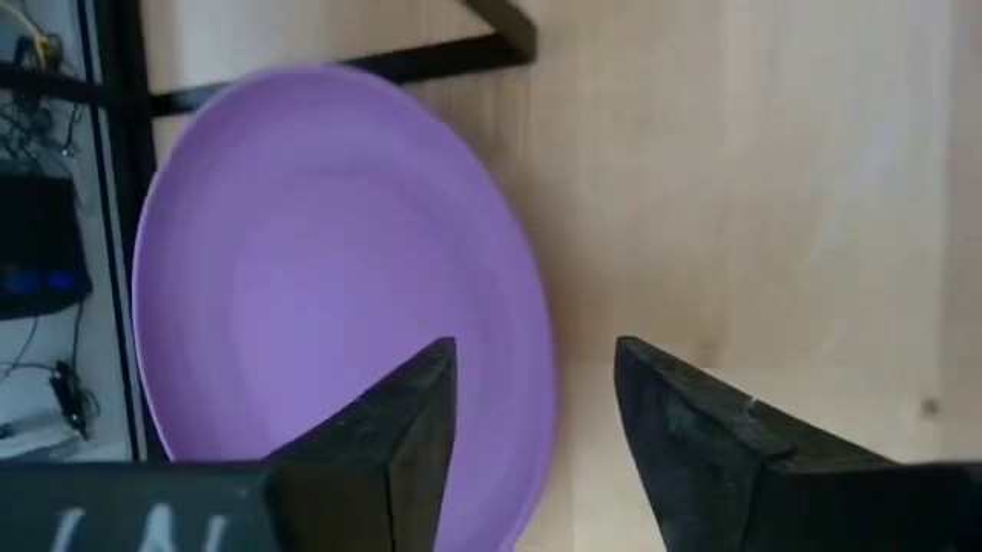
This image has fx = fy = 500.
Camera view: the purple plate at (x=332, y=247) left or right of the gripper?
left
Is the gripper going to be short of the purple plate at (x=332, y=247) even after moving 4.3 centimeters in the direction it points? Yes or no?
Yes.
